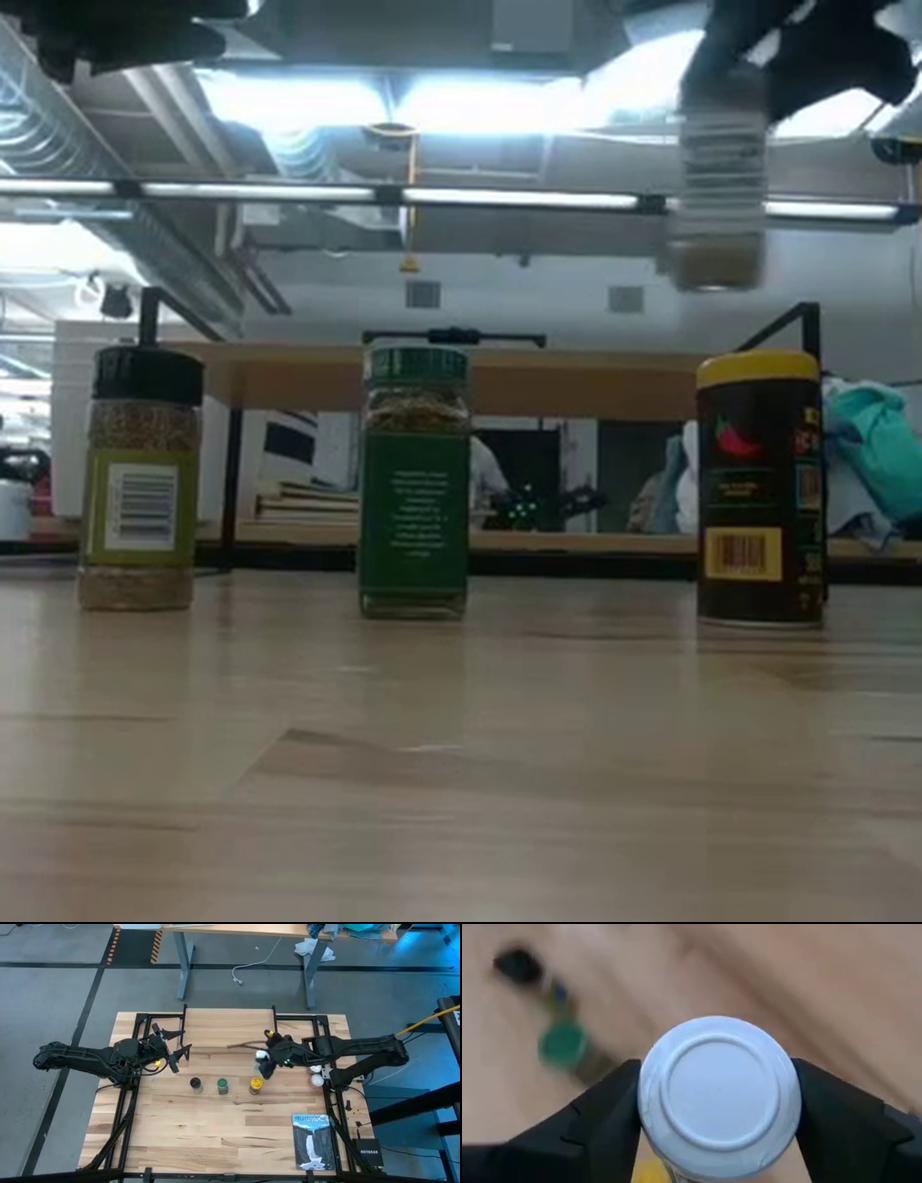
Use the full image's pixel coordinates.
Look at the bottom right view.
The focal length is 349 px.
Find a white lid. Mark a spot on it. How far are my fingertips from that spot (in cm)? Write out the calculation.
Where the fingertips would meet: pixel (719, 1073), depth ~ 10.9 cm
White lid: pixel (718, 1087), depth ~ 9.2 cm
Forward = object depth - fingertip depth = 9.2 - 10.9 = -1.7 cm
Right of the fingertips ~ -0.2 cm
Down from the fingertips ~ 0.1 cm
Distance = sqrt(forward**2 + right**2 + down**2) = sqrt((-1.7)**2 + (-0.2)**2 + 0.1**2) = 1.7 cm
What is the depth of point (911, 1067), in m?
0.200
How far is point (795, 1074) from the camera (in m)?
0.095
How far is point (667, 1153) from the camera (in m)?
0.086
